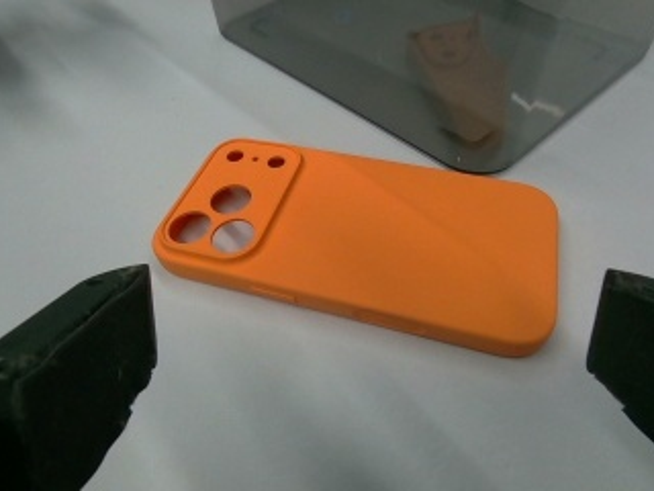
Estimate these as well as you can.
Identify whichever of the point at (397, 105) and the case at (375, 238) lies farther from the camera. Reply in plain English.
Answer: The point at (397, 105) is more distant.
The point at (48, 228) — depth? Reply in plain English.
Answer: 0.20 meters from the camera.
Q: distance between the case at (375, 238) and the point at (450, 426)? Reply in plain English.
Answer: About 0.07 meters, straight-line.
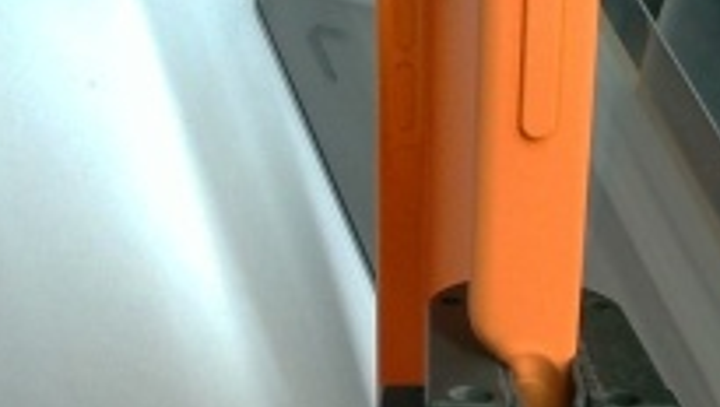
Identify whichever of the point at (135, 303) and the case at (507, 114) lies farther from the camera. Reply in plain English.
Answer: The point at (135, 303) is more distant.
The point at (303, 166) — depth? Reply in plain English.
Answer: 0.22 meters from the camera.
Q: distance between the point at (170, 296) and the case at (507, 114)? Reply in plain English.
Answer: About 0.11 meters, straight-line.
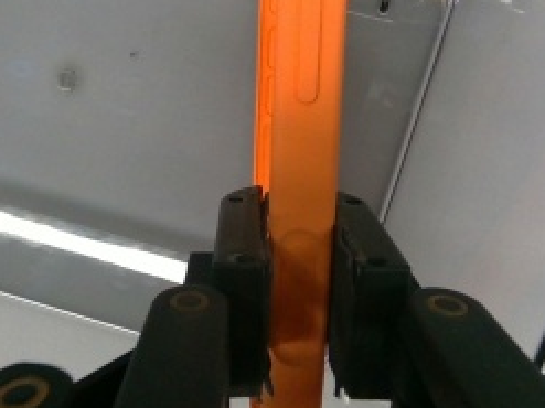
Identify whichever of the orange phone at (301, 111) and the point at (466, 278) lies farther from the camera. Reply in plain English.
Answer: The point at (466, 278) is more distant.
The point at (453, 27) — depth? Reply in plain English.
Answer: 0.15 meters from the camera.
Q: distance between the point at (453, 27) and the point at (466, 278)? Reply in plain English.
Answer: About 0.08 meters, straight-line.
